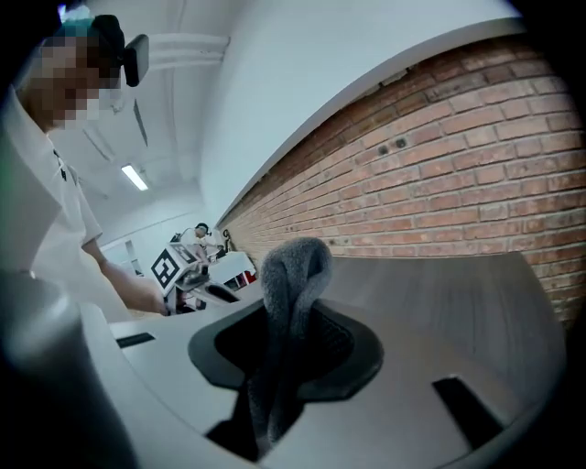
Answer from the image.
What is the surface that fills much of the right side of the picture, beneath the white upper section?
A brick wall

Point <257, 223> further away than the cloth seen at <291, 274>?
Yep

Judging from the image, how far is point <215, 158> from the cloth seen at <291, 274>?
~2.07m

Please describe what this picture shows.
A wide-angle view from a gripper shows a grey, fuzzy piece of fabric held upright in front of the camera, with a person in a white shirt on the left and an indoor room beyond.

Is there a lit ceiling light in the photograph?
Yes, a ceiling light is lit in the upper left part of the photograph.

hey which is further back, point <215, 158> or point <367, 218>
Point <215, 158>

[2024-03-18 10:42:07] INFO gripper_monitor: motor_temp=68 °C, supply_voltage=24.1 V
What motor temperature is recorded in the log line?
68 °C

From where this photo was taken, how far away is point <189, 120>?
~1.57m

